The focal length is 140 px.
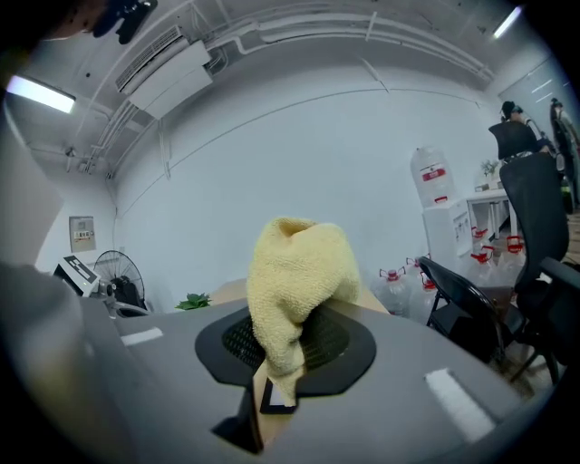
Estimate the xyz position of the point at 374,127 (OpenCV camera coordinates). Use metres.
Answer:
(0.765, -0.908, 0.950)

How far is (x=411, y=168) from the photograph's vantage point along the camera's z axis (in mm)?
910

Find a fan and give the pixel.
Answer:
[122, 271]

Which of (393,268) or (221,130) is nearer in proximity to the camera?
(393,268)

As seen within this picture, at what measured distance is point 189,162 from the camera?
1189 mm

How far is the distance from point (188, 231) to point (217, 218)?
379 mm

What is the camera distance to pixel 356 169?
991 mm

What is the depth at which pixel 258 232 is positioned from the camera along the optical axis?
1102 mm

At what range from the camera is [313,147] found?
1.028 m

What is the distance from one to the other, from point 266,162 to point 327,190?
0.555 metres

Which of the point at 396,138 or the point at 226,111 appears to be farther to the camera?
the point at 226,111

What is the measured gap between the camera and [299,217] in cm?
105.9

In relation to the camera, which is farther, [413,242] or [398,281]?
[413,242]

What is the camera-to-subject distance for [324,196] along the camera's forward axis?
3.379 ft

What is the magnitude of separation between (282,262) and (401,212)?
4.192 ft

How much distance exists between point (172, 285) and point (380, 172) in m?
2.423

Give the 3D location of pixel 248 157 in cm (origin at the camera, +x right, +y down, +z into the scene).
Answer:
(-36.1, -62.2, 109.8)

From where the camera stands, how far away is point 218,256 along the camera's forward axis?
3.785ft
